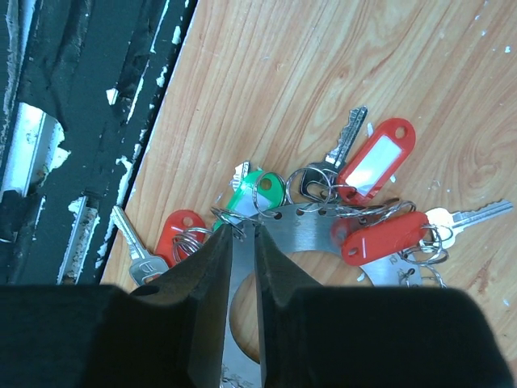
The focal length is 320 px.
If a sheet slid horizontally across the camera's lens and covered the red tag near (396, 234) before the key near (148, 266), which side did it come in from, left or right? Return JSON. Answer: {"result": "right"}
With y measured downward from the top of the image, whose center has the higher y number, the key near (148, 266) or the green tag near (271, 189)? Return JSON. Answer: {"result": "the key"}
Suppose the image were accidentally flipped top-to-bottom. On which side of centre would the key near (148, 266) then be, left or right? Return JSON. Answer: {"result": "left"}
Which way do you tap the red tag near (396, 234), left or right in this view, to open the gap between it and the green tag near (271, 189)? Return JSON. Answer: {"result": "right"}
